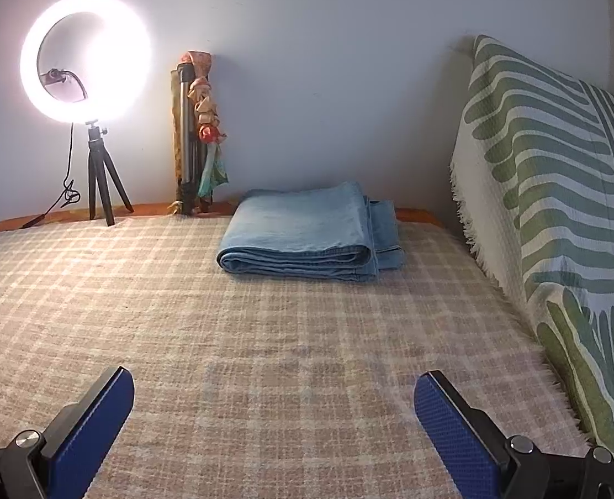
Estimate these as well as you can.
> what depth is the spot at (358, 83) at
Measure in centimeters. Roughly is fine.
61cm
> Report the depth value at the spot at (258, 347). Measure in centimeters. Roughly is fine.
35cm
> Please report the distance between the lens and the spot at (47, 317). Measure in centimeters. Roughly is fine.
35cm
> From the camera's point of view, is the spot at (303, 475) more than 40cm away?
no
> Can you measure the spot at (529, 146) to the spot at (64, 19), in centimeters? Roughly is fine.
85cm
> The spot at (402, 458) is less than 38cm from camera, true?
yes
